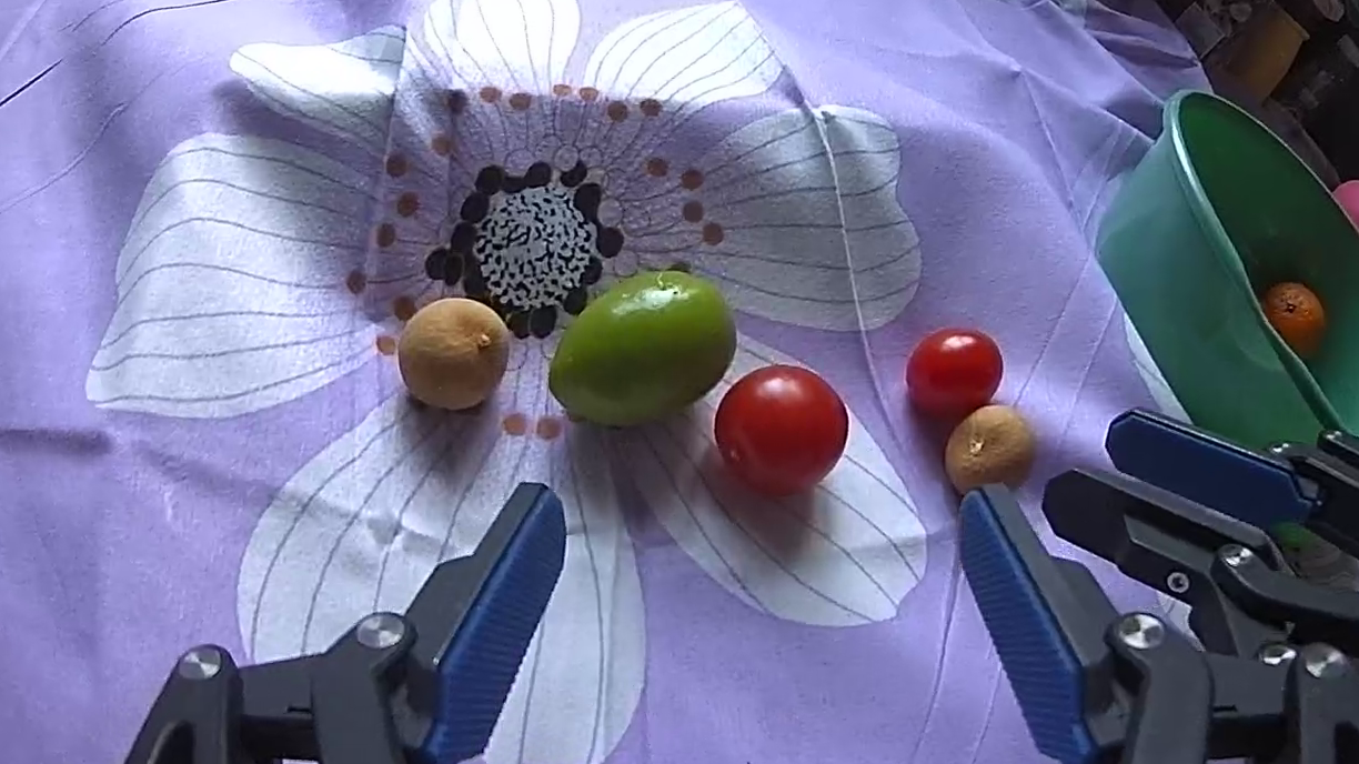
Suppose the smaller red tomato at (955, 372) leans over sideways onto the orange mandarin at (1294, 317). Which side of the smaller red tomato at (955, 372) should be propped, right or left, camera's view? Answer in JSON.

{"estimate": "right"}

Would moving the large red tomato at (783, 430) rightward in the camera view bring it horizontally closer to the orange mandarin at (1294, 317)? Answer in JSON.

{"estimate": "yes"}

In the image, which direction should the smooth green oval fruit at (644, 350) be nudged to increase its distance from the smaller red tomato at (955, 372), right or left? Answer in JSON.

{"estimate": "left"}

